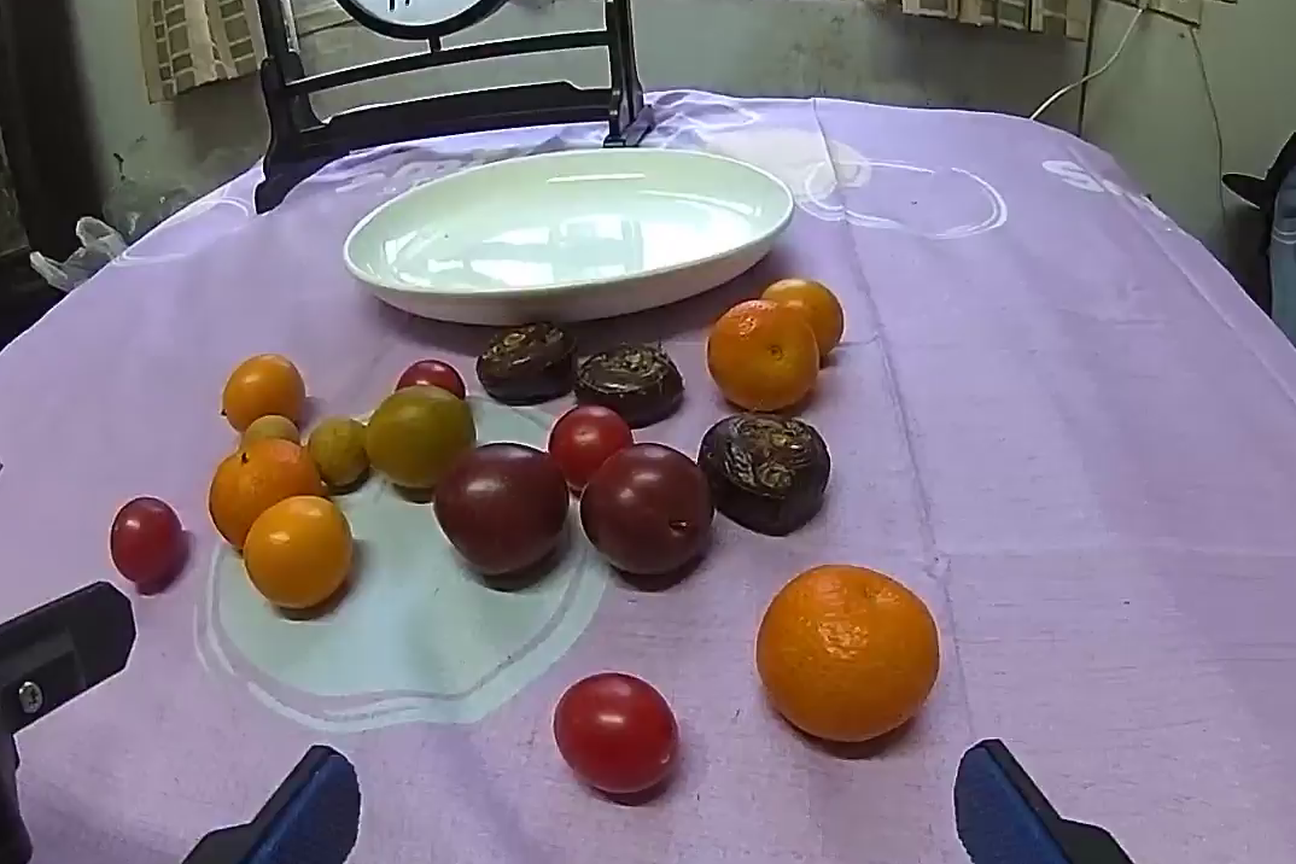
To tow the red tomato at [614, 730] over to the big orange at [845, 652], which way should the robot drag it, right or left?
right

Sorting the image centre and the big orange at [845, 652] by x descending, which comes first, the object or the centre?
the object

